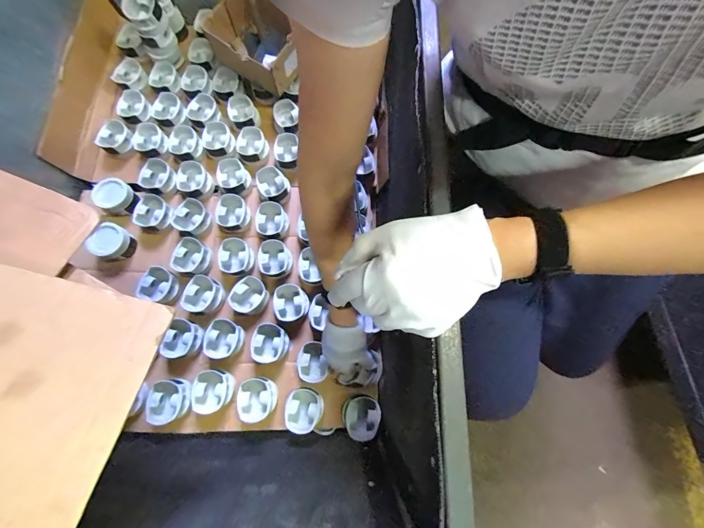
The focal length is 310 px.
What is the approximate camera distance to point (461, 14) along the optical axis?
0.199m

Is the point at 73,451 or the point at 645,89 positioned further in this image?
the point at 73,451

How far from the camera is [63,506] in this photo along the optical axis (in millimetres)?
236

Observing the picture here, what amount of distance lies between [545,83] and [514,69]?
0.026 m

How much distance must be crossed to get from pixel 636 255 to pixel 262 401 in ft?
1.933

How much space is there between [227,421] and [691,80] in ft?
2.448

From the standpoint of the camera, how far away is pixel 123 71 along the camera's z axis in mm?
769

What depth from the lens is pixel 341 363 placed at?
50.4cm

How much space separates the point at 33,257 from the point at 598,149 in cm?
56.4

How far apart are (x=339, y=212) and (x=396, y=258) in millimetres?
178

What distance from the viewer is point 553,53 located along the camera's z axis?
19.8 centimetres

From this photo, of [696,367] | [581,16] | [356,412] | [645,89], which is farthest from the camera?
[696,367]

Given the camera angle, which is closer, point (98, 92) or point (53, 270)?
point (53, 270)

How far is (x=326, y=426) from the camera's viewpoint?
2.027 feet

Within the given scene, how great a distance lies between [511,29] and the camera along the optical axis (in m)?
0.195

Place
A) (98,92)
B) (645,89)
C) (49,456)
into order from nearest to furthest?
1. (645,89)
2. (49,456)
3. (98,92)

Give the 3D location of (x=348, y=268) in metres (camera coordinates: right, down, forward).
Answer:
(-0.003, 0.004, 0.285)

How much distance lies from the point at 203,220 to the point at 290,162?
23.8 cm

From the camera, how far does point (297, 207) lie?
0.730 metres

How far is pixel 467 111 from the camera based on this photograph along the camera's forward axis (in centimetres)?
35.3

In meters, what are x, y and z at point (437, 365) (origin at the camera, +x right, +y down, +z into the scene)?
(0.074, 0.088, 0.265)

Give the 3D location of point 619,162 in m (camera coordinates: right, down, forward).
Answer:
(0.257, -0.098, 0.296)

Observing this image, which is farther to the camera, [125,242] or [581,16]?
[125,242]
